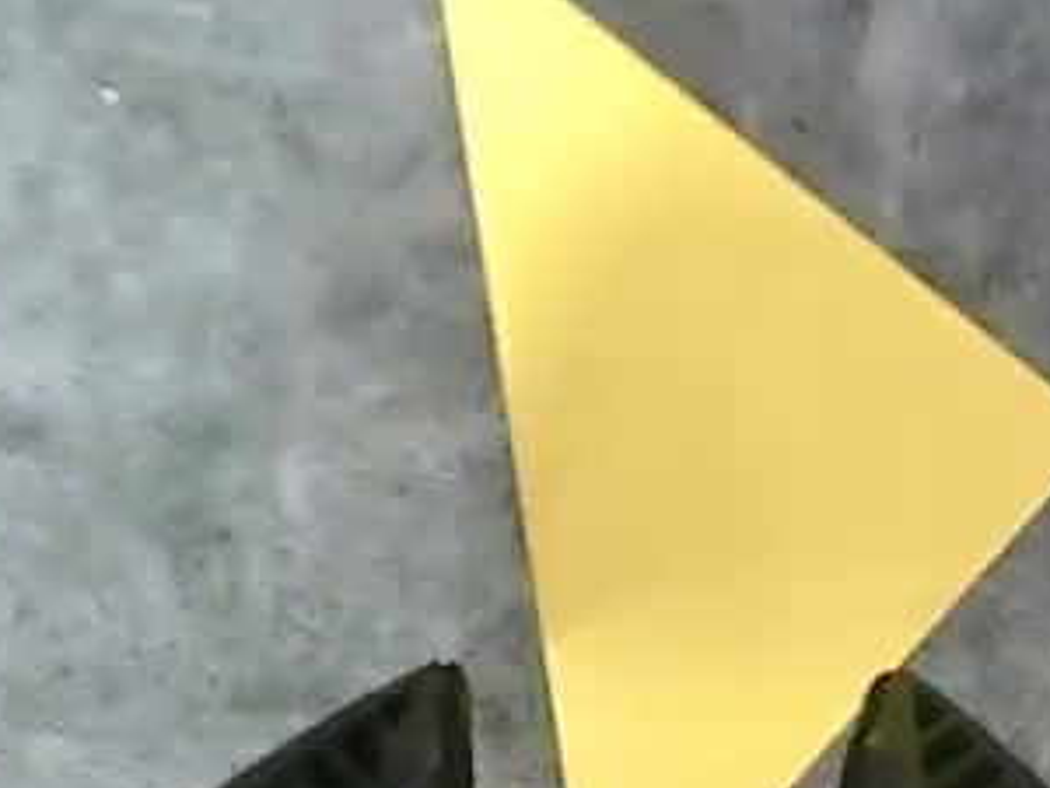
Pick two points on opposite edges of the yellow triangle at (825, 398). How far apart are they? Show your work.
Physical size: about 4.5 cm
Edges: (511, 448), (1023, 368)
Apparent size = sqrt((1023 - 511)^2 + (448 - 368)^2) = 518 px
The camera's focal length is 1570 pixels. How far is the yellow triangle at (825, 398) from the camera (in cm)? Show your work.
Distance = focal length * physical size / apparent size = 1570 * 4.5 / 518 = 13.6 cm
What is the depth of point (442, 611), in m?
0.146
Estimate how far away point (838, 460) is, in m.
0.138
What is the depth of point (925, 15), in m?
0.131
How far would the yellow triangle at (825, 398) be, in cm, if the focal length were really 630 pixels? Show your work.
Distance = focal length * physical size / apparent size = 630 * 4.5 / 518 = 5.5 cm
